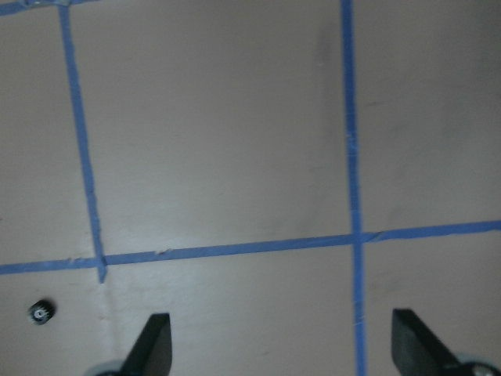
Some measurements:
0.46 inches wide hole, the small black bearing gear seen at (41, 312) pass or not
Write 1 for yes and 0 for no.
0
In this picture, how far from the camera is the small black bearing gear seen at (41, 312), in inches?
14.2 inches
